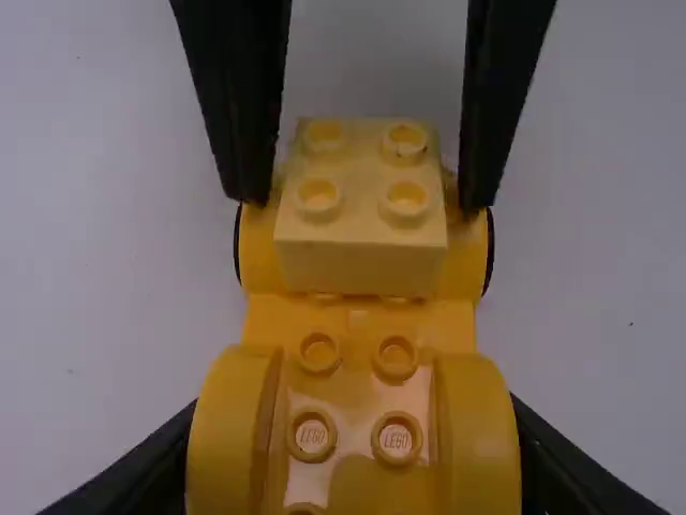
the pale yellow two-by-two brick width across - 3.4 centimetres
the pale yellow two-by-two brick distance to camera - 8.5 centimetres
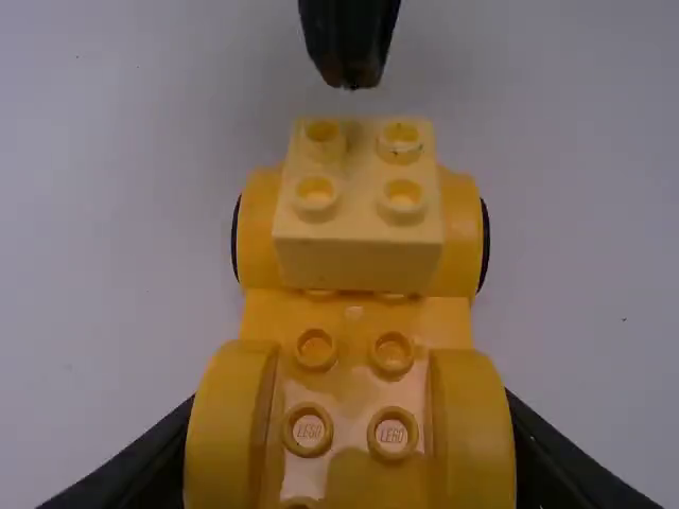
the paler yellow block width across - 3.4 centimetres
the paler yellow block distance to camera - 8.4 centimetres
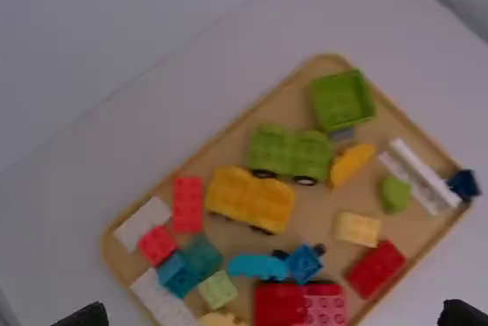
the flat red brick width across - 3.3 centimetres
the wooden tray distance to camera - 37.8 centimetres
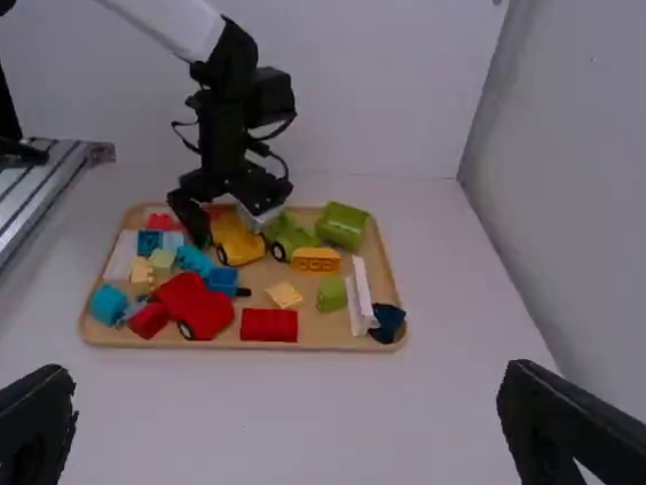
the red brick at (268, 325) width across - 3.7 centimetres
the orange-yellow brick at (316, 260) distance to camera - 58.9 centimetres
